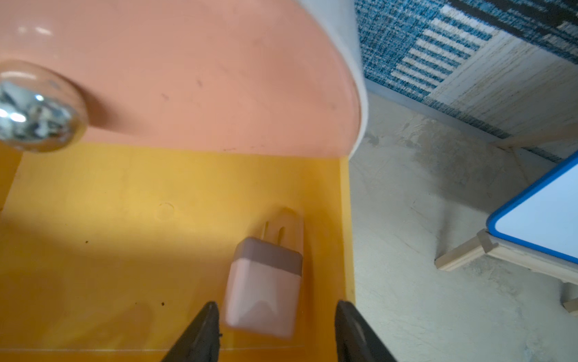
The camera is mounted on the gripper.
I'd like to know which is nearer the camera: point (527, 198) or point (448, 143). point (527, 198)
Point (272, 267) or point (437, 195), farther from camera? point (437, 195)
From where this photo was taken, how far away is point (381, 137), in millimetres? approximately 337 millimeters
Say the depth of point (70, 275). Measure in millimetres. approximately 143 millimeters
Distance of point (173, 193) from the lens, in millimetres? approximately 168 millimeters
If you stretched a string from point (448, 143) straight to point (381, 137), how long would it be, in millimetres? approximately 107 millimeters
How far is point (173, 193) away from point (527, 198), in millimetres? approximately 285 millimeters
